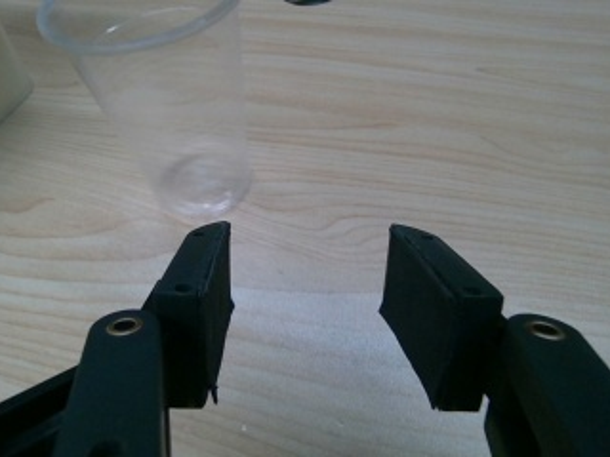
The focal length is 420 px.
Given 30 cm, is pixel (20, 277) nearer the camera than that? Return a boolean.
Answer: True
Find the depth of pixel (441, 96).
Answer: About 24.5 cm
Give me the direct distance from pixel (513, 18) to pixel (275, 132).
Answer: About 19.4 cm
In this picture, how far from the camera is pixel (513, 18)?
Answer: About 29.4 cm
